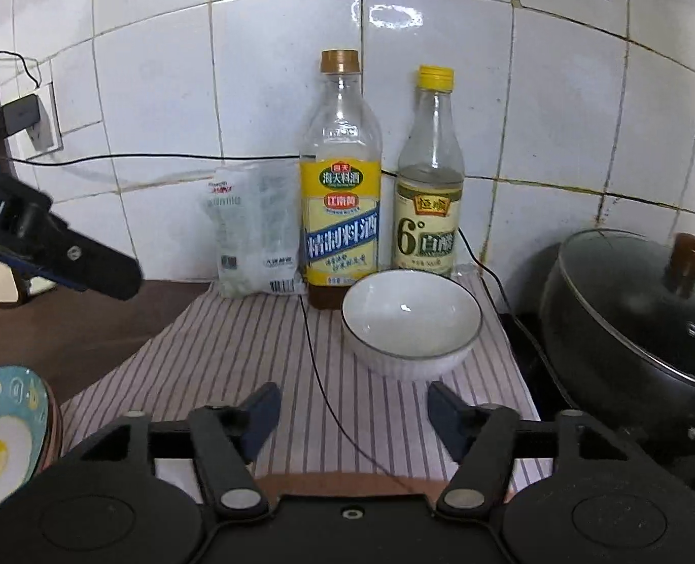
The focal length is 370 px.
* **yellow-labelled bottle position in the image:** (341, 192)
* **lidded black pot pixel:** (653, 324)
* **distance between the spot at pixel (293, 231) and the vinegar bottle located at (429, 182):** 14.9 centimetres
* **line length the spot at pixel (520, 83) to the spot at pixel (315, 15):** 22.8 centimetres
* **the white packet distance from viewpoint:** 38.7 centimetres
